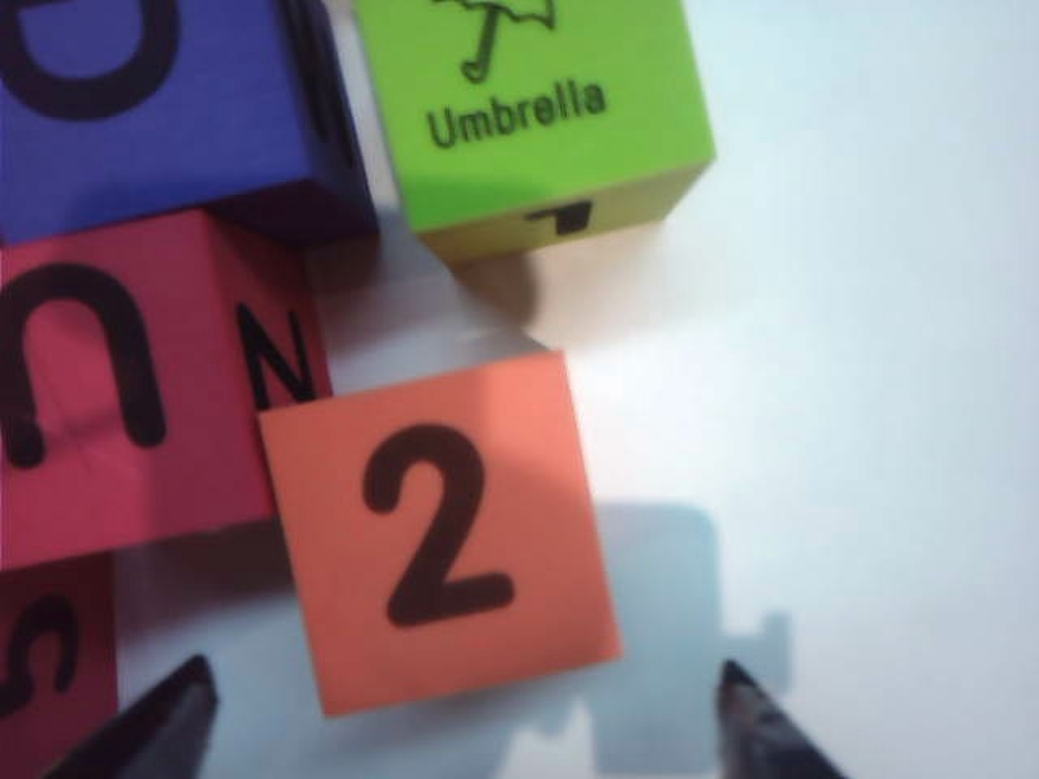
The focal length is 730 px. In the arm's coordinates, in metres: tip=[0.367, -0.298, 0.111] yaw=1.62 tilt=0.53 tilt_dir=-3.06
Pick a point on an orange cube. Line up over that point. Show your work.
Orange cube: at (440, 533)
Spot straight below the gripper: (477, 633)
Offset right in the image ≈ -0.007 m
Offset up in the image ≈ 0.015 m
Image right, in the arm's axes = (cos(yaw), sin(yaw)) = (cos(1.62), sin(1.62)) = (-0.049, 0.999)
Image up, in the arm's axes = (-sin(yaw), cos(yaw)) = (-0.999, -0.049)
Move = offset right × image right + offset up × image up = -0.007 × (-0.049, 0.999) + 0.015 × (-0.999, -0.049) = (-0.015, -0.008) m
Goal = tip + move = (0.367, -0.298) + (-0.015, -0.008) = (0.352, -0.306) m
Length of the move = √((-0.015)² + (-0.008)²) = 0.017 m
Lined up before the move (within 0.02 m)? 0.017 < 0.02, so yes
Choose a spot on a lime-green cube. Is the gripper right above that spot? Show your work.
Lime-green cube: at (536, 122)
Spot straight below the gripper: (477, 633)
Offset right in the image ≈ 0.007 m
Offset up in the image ≈ 0.081 m
Image right, in the arm's axes = (cos(yaw), sin(yaw)) = (cos(1.62), sin(1.62)) = (-0.049, 0.999)
Image up, in the arm's axes = (-sin(yaw), cos(yaw)) = (-0.999, -0.049)
Move = offset right × image right + offset up × image up = 0.007 × (-0.049, 0.999) + 0.081 × (-0.999, -0.049) = (-0.081, 0.003) m
Goal = tip + move = (0.367, -0.298) + (-0.081, 0.003) = (0.286, -0.295) m
Length of the move = √((-0.081)² + 0.003²) = 0.081 m
Lined up (within 0.02 m)? 0.081 ≥ 0.02, so no
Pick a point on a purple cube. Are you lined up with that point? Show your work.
Purple cube: at (155, 106)
Spot straight below the gripper: (477, 633)
Offset right in the image ≈ -0.052 m
Offset up in the image ≈ 0.082 m
Image right, in the arm's axes = (cos(yaw), sin(yaw)) = (cos(1.62), sin(1.62)) = (-0.049, 0.999)
Image up, in the arm's axes = (-sin(yaw), cos(yaw)) = (-0.999, -0.049)
Move = offset right × image right + offset up × image up = -0.052 × (-0.049, 0.999) + 0.082 × (-0.999, -0.049) = (-0.079, -0.056) m
Goal = tip + move = (0.367, -0.298) + (-0.079, -0.056) = (0.288, -0.354) m
Length of the move = √((-0.079)² + (-0.056)²) = 0.097 m
Lined up (within 0.02 m)? 0.097 ≥ 0.02, so no
